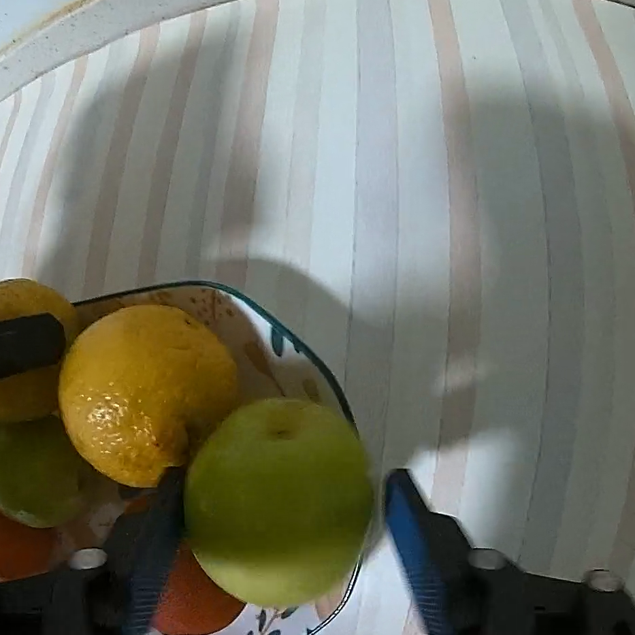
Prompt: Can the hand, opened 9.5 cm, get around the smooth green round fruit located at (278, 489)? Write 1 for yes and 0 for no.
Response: 1

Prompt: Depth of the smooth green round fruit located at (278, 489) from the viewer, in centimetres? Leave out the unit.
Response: 9.9

